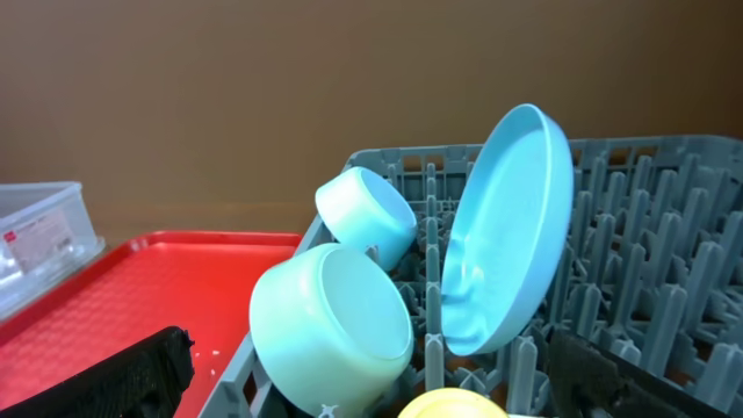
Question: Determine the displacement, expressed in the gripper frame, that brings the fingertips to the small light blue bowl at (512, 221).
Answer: Right: 0.112 meters / down: 0.060 meters / forward: 0.193 meters.

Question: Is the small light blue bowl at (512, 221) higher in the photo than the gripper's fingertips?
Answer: Yes.

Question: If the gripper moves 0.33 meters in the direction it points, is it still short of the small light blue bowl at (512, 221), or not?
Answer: No.

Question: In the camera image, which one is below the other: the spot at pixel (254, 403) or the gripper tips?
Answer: The spot at pixel (254, 403).

